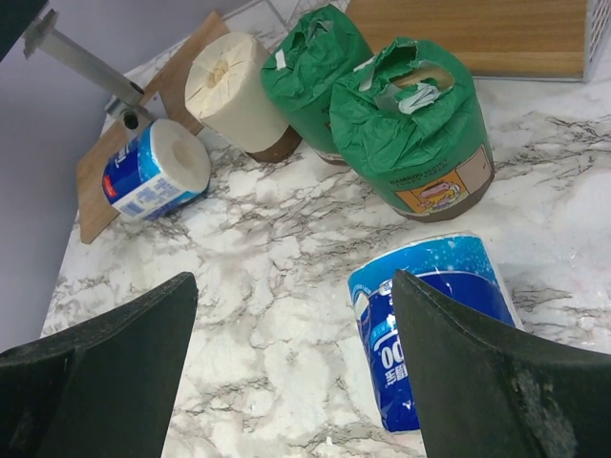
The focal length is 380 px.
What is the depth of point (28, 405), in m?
0.061
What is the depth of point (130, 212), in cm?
52.4
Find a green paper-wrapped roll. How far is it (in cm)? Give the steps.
Position in the image: (326, 47)
Edge pixels: (288, 121), (368, 45)
Span in pixels = sqrt((368 - 288)^2 + (121 - 45)^2) = 110 px
True span ≈ 9.6 cm
Depth = focal length * true span / span in pixels = 380 * 9.6 / 110 = 33.2 cm
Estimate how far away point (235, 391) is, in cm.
41.1
